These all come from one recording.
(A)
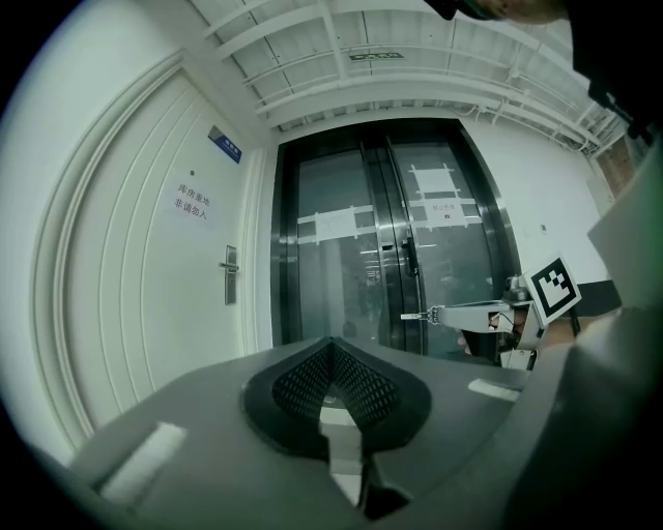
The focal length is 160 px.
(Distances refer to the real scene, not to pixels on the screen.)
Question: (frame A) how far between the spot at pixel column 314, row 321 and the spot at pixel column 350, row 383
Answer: Around 1128 millimeters.

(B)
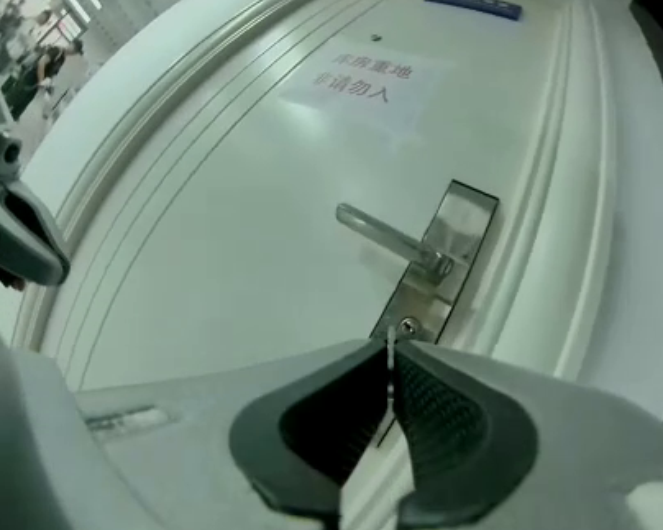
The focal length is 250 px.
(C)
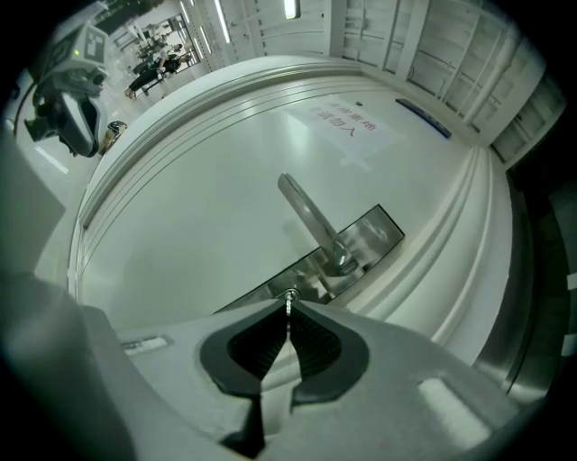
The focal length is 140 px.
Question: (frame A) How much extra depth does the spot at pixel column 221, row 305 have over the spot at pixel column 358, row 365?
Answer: Depth difference is 625 millimeters.

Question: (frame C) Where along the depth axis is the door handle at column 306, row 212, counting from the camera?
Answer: 144 millimeters, roughly.

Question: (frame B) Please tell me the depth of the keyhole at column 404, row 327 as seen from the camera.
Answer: 262 millimeters or so.

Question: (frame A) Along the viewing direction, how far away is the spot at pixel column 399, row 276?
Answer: Looks like 1017 millimeters.

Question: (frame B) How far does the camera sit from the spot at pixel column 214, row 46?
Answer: Estimated at 521 millimeters.

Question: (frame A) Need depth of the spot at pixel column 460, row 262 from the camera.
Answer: 929 millimeters or so.

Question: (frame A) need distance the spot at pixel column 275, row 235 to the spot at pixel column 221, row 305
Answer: Roughly 644 millimeters.

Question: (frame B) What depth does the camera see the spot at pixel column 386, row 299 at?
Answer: 284 millimeters.

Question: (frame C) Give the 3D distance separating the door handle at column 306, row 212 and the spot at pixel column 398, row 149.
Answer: That's roughly 306 millimeters.

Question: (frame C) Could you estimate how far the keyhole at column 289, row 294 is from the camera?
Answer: About 163 millimeters.

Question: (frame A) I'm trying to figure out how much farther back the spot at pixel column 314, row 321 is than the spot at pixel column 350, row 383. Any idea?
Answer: The spot at pixel column 314, row 321 is farther by 1060 millimeters.

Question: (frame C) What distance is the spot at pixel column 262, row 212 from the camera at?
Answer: I'd say 218 millimeters.

